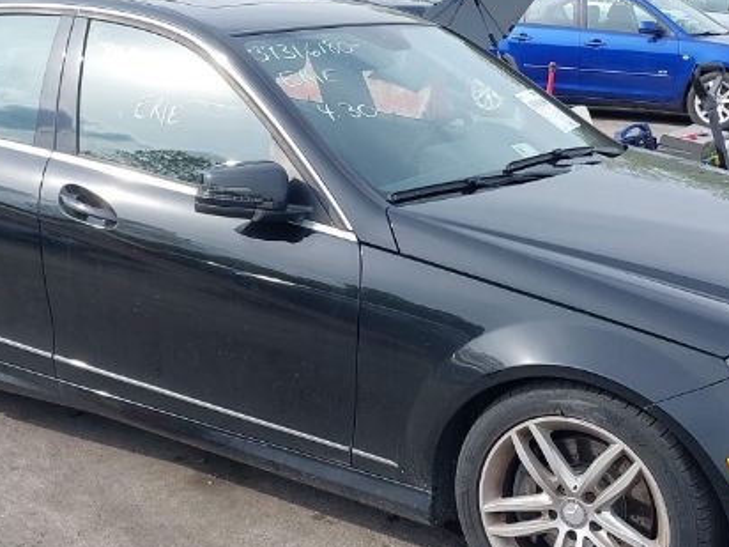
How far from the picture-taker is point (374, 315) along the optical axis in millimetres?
3589

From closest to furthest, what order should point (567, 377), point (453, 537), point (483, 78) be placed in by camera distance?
point (567, 377) → point (453, 537) → point (483, 78)

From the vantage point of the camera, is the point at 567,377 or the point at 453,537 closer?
the point at 567,377

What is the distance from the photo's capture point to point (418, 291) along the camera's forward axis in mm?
3525

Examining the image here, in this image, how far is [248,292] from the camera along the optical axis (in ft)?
12.5

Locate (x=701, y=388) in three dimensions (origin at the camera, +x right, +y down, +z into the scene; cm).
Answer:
(86, 29, 311)

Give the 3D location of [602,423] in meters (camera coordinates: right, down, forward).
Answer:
(0.63, 0.40, 3.24)

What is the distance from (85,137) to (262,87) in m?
0.72

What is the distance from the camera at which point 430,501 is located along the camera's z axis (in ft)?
11.9

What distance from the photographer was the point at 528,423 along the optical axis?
3.37m

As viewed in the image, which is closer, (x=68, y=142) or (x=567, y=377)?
(x=567, y=377)

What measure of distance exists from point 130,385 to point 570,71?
11.2 m

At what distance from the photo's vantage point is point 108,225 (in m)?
4.12

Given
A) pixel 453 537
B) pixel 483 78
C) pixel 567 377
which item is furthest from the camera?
pixel 483 78

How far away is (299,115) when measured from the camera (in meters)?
3.91

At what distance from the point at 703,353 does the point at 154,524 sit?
194 centimetres

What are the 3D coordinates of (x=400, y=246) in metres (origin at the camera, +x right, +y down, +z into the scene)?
(0.11, -0.08, 3.59)

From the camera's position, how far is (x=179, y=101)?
415 centimetres

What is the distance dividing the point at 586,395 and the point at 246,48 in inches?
65.4

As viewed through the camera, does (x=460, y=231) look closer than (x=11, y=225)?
Yes

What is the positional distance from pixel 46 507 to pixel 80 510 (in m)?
0.12

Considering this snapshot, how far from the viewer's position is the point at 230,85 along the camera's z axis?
403 centimetres

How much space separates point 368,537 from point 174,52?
1738 mm
